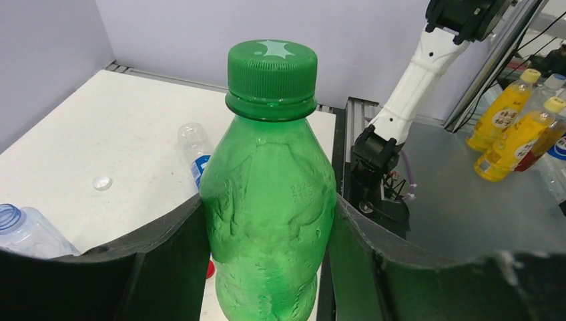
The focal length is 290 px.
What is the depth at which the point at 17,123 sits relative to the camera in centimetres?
63.6

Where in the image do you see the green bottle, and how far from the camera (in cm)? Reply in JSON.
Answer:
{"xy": [267, 167], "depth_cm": 9.9}

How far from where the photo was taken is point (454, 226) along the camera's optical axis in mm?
601

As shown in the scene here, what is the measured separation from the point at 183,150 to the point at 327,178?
1.930 feet

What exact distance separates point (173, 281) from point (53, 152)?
71.0cm

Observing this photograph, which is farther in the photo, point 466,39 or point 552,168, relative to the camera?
point 552,168

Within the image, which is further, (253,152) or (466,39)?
(466,39)

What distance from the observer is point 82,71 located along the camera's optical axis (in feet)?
2.58

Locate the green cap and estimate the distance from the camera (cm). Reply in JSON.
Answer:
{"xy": [271, 67], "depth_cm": 8.6}

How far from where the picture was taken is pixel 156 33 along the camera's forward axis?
0.82 meters

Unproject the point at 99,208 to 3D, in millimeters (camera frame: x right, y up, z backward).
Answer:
(-348, -85, -546)

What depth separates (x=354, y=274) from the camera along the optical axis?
8.9cm

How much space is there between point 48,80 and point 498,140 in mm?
1073

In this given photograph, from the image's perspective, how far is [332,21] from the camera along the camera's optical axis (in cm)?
70.8

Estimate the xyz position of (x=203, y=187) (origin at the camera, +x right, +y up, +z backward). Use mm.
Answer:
(-32, -10, -118)

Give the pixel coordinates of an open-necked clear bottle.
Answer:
(23,231)

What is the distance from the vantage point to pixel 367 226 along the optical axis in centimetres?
9.7

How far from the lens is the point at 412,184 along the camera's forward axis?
0.66 meters

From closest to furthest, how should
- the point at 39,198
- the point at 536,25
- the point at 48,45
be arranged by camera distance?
the point at 39,198 < the point at 536,25 < the point at 48,45

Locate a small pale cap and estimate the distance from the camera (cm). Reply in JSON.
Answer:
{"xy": [102, 183], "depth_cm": 58.1}

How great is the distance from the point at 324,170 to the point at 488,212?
2.285 feet
